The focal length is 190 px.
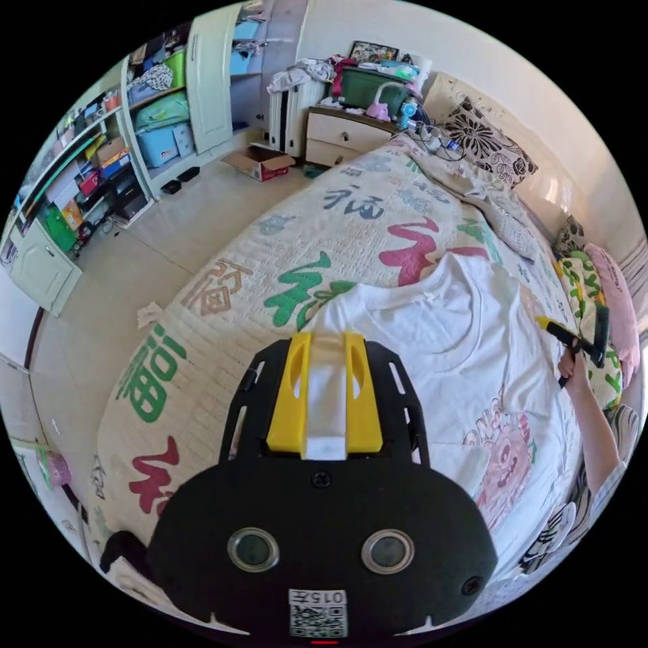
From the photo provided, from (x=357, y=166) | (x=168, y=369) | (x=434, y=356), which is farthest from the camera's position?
(x=357, y=166)

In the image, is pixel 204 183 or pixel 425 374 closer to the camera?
pixel 425 374

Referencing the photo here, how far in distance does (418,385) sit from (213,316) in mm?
210

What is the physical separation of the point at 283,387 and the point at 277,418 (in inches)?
0.61

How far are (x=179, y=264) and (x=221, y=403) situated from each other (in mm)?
847

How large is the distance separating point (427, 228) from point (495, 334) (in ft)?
0.661

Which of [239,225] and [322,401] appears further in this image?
[239,225]

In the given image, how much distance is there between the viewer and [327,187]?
28.4 cm

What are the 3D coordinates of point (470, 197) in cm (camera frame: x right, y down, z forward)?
(39.9, -36.4, 34.8)

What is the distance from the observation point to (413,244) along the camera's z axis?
241 mm

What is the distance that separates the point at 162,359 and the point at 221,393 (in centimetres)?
7.5

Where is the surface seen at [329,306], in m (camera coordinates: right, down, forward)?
(0.003, -0.022, 0.179)

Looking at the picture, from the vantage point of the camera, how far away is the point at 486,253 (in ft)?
0.862

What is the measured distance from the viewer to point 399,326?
0.608 ft

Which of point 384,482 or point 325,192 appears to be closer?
point 384,482

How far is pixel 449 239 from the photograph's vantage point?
0.891 ft

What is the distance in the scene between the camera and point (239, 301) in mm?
176

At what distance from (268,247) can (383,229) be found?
0.522 feet

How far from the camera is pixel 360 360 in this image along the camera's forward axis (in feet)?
0.319

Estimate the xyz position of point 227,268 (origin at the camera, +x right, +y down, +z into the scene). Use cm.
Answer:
(-11.4, -7.1, 19.4)

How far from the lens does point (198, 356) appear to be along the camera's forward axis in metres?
0.149

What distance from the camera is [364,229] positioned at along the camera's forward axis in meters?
0.235

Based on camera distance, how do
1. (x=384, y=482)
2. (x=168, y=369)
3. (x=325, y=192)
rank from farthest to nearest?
(x=325, y=192), (x=168, y=369), (x=384, y=482)
